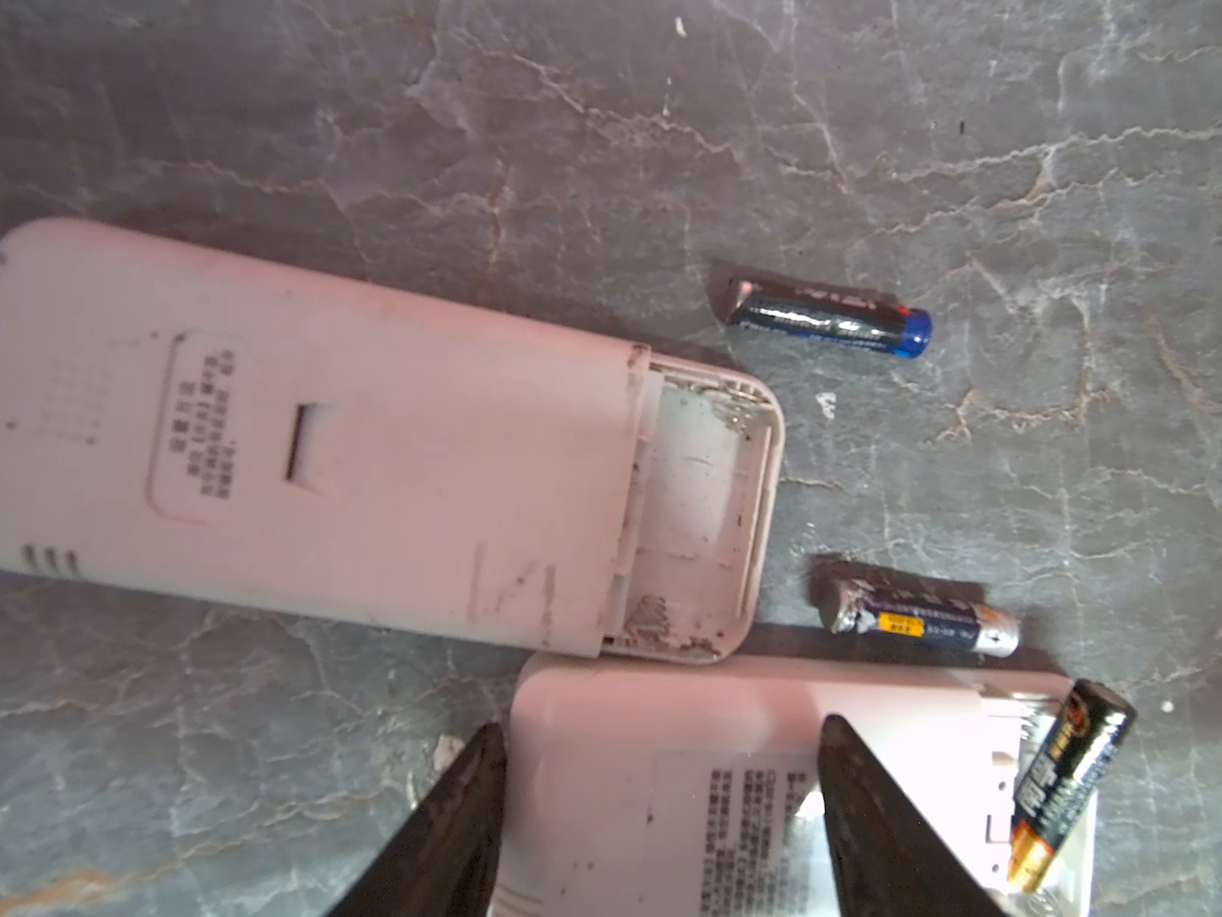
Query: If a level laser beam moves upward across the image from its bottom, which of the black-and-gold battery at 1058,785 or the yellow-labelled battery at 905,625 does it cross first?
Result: the black-and-gold battery
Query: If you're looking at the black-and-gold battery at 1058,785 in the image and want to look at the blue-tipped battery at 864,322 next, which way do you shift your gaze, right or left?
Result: left
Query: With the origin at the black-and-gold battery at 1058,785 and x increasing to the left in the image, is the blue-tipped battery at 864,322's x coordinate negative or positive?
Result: positive
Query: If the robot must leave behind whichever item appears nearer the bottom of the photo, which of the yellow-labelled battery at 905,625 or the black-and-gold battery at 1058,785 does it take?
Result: the yellow-labelled battery
